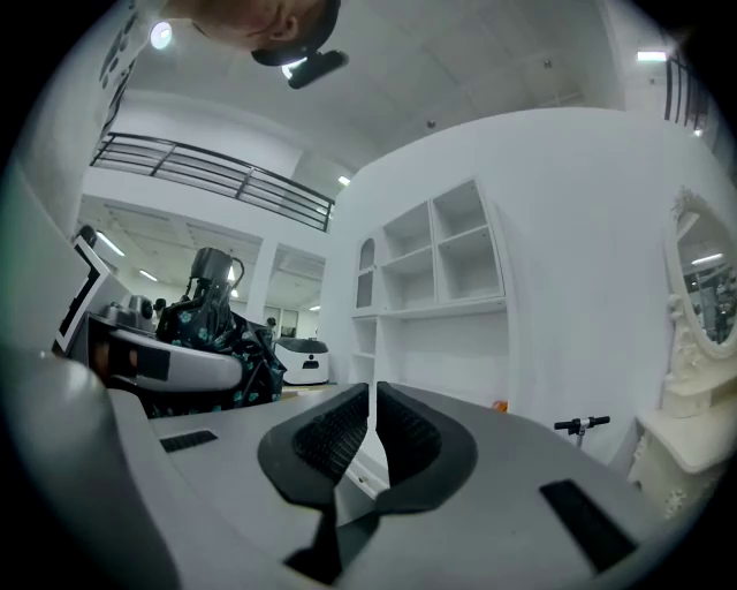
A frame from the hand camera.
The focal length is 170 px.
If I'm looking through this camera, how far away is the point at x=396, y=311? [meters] 1.08
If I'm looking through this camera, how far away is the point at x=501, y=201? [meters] 0.88
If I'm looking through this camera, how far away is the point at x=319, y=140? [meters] 3.02
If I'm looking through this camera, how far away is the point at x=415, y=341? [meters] 1.22
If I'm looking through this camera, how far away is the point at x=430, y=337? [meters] 1.14
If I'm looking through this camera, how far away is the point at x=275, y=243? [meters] 2.68
